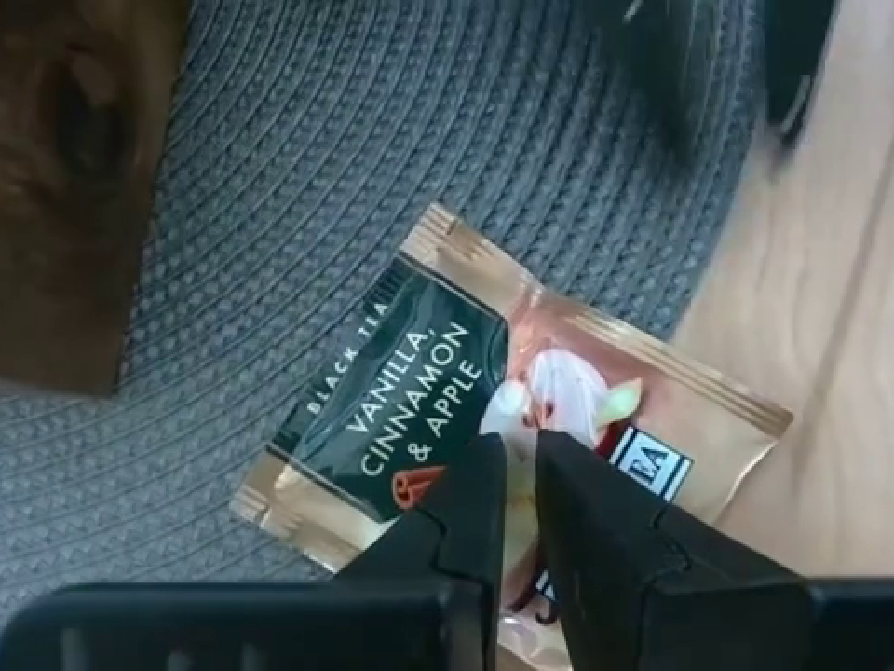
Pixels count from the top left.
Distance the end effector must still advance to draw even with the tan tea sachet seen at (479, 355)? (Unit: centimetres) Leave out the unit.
1.7
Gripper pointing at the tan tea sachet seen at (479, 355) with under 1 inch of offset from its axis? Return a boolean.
True
